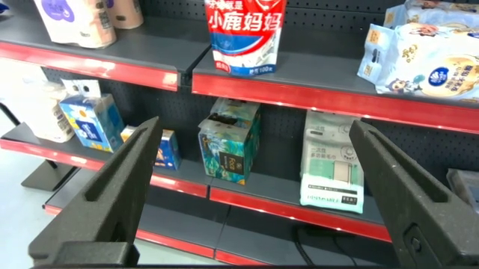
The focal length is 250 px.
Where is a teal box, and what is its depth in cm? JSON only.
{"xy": [92, 114], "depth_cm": 72.9}
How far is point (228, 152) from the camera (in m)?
0.673
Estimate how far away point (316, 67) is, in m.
0.509
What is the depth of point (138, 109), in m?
0.952
